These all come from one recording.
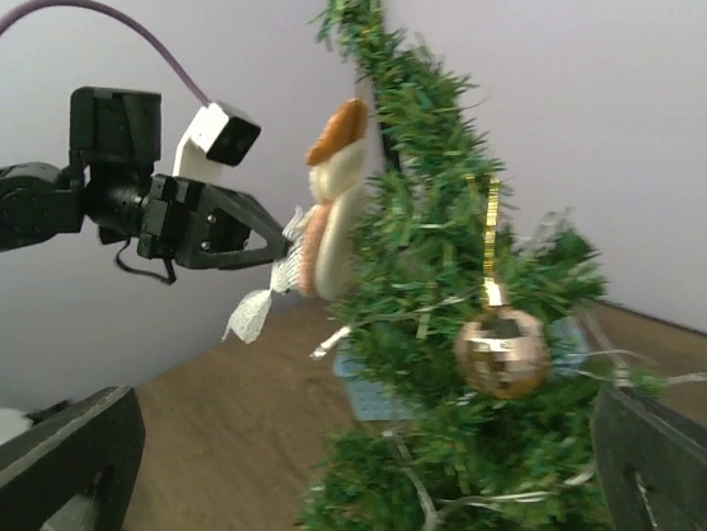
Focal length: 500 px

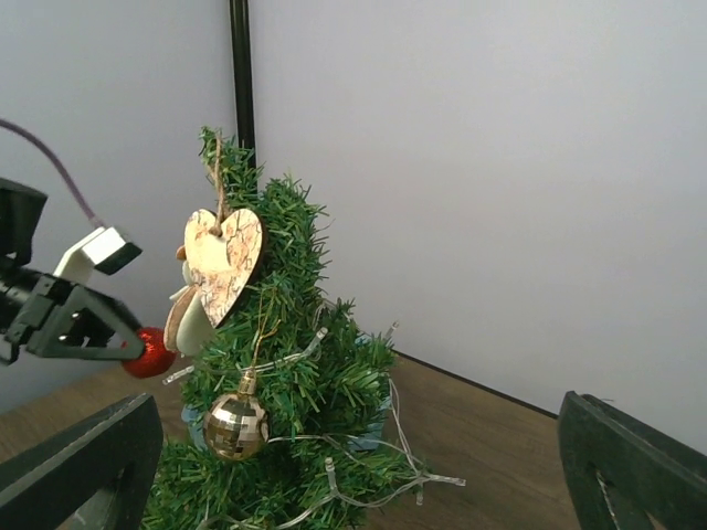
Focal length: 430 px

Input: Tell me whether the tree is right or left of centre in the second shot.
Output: left
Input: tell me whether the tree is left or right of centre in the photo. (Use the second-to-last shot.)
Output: right
